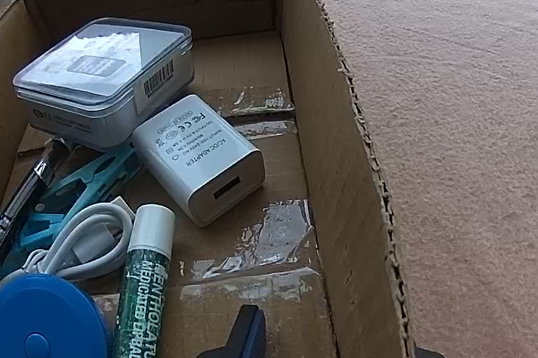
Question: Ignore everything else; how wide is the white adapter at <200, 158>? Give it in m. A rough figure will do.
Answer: I'd estimate 0.04 metres.

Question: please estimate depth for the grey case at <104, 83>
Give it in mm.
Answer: Depth: 142 millimetres.

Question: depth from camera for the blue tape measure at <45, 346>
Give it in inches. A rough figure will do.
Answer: It's 4 inches away.

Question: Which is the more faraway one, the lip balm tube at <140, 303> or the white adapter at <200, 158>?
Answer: I think the white adapter.

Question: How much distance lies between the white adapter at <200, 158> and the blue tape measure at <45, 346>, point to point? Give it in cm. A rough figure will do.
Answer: approx 9 centimetres

